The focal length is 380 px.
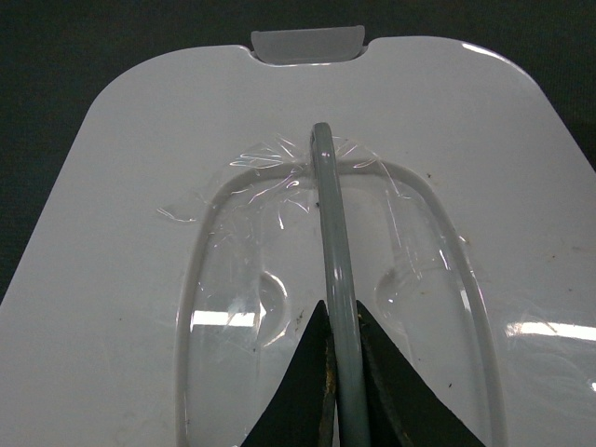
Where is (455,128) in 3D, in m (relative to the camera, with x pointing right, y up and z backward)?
(0.069, 0.047, -0.169)

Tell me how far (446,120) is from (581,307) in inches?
3.75

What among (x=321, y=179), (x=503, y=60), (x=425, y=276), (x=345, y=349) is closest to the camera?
(x=345, y=349)

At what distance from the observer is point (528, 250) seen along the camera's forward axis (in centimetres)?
13.4

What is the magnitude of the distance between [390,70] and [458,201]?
3.42 inches

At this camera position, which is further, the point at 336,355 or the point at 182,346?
the point at 182,346

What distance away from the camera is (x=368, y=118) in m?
0.175

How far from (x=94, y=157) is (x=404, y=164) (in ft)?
0.450

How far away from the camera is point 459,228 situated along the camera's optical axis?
139 millimetres

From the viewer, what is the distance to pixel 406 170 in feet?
0.511

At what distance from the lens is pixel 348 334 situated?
0.080 meters

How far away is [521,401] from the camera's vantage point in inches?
4.18

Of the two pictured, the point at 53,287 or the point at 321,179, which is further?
the point at 53,287

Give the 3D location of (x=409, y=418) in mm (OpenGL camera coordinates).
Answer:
(17, -31, -61)

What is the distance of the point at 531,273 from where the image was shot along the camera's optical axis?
128 mm

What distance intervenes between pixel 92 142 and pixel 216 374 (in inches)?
4.98

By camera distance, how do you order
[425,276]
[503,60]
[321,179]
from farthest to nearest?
1. [503,60]
2. [425,276]
3. [321,179]

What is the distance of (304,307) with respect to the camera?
12.4 cm

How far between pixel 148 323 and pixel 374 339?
0.264ft

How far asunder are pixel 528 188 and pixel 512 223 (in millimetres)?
21

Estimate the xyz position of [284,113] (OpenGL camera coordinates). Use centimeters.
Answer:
(-0.9, 5.6, -17.8)

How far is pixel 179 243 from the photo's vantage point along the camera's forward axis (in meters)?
0.140

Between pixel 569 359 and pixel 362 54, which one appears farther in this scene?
pixel 362 54
